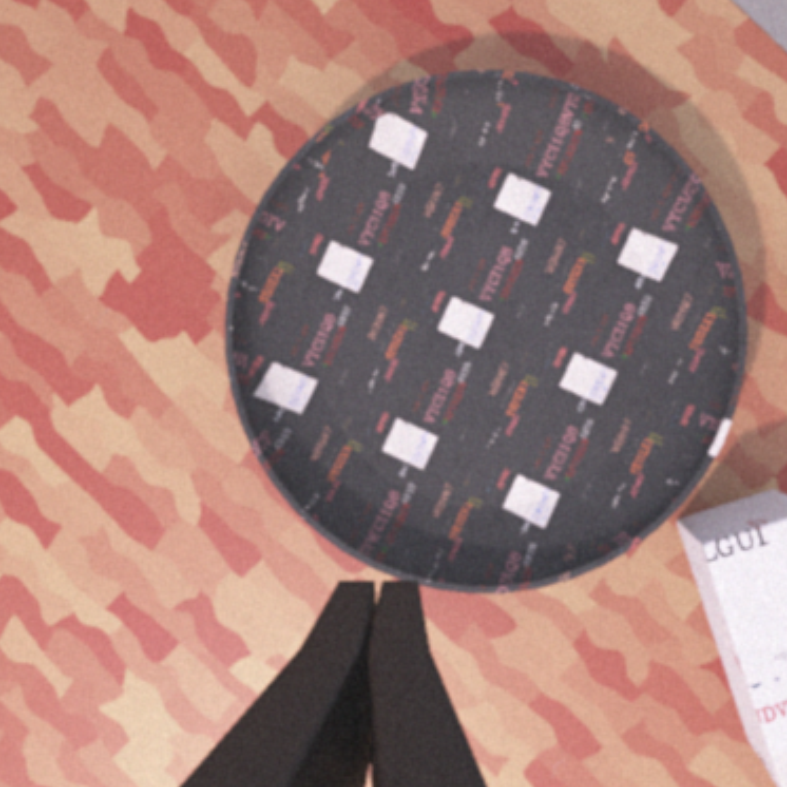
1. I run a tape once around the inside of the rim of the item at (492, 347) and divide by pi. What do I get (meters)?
0.20 meters
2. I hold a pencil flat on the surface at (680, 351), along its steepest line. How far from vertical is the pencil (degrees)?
68 degrees
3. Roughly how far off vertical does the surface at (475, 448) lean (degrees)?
90 degrees
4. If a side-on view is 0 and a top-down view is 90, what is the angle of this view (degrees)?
81 degrees
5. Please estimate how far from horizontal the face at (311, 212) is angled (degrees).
29 degrees
